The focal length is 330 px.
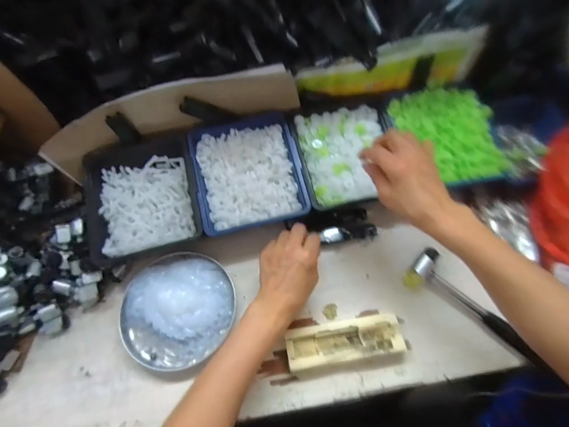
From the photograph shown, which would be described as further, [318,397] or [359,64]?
[359,64]

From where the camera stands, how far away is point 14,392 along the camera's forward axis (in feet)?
1.30

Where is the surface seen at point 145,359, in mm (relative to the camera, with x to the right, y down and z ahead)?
(-171, 180, 406)

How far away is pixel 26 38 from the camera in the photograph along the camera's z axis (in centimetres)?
38.8

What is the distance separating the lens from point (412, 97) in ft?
1.64

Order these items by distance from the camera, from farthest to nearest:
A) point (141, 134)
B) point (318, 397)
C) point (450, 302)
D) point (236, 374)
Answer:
point (141, 134), point (450, 302), point (318, 397), point (236, 374)

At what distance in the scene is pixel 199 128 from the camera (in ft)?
1.61

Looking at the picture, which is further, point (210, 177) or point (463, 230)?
point (210, 177)

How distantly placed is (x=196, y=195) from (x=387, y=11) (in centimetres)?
34.3

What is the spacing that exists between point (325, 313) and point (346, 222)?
13.1 cm

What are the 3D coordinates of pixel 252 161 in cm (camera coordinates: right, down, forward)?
(-4.6, -7.6, 47.8)

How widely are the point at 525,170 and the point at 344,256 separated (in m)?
0.32

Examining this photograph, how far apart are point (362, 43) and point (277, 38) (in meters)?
0.11

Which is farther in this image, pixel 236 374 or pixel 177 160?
pixel 177 160

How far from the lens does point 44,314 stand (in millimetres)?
416

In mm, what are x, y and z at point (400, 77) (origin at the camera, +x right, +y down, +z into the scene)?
(171, -201, 486)

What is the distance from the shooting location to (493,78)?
0.49 m

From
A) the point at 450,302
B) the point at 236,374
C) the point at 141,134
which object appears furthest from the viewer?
the point at 141,134

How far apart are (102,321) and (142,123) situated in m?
0.27

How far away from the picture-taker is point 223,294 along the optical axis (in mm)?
434

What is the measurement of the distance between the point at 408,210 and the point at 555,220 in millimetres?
223

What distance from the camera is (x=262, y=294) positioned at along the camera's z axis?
0.38 meters

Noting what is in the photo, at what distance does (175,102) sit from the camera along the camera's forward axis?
0.46 meters
